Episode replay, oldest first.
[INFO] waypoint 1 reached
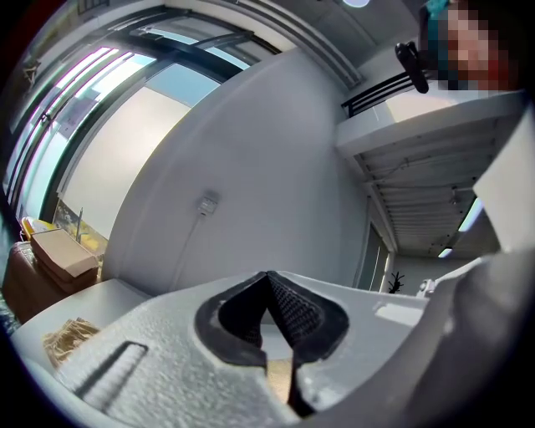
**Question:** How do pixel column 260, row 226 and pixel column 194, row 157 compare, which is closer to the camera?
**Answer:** Pixel column 194, row 157

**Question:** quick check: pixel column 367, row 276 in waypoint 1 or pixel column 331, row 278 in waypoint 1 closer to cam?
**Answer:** Pixel column 331, row 278 in waypoint 1

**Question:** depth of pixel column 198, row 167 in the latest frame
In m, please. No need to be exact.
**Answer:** 0.58 m

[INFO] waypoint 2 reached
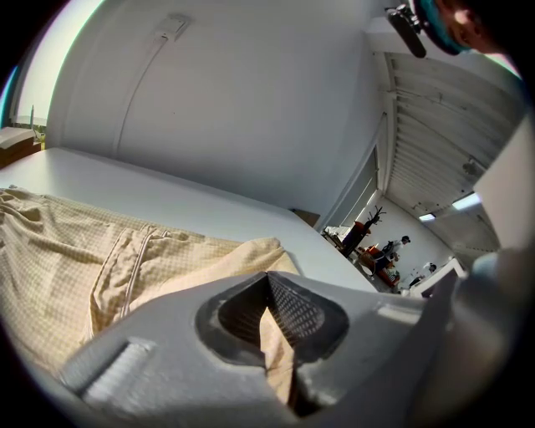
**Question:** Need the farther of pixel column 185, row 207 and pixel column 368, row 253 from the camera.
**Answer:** Pixel column 368, row 253

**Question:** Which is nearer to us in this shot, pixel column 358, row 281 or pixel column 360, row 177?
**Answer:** Pixel column 358, row 281

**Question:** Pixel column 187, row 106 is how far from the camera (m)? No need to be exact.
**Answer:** 0.33 m

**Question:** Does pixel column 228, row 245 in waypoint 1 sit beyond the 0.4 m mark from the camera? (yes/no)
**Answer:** Yes

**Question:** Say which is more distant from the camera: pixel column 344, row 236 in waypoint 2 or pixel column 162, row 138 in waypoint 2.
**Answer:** Pixel column 344, row 236 in waypoint 2

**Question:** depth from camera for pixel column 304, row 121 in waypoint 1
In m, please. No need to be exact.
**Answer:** 1.02 m

